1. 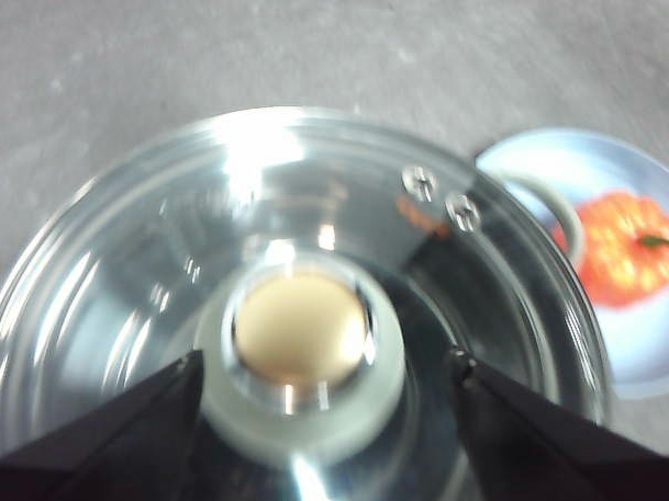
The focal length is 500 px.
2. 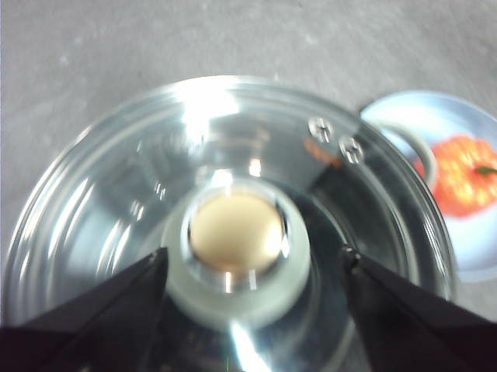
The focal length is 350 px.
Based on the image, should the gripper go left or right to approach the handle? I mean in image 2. Right.
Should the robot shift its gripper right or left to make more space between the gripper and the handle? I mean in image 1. Left.
